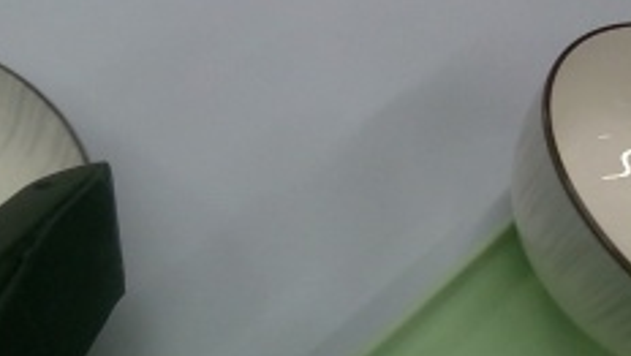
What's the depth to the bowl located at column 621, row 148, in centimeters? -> 21.5
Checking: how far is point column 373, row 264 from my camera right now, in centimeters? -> 20.5
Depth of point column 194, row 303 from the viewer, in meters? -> 0.188
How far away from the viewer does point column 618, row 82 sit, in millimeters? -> 201
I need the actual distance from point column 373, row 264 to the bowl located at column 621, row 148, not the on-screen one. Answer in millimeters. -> 102
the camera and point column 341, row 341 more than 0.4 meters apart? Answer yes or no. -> no
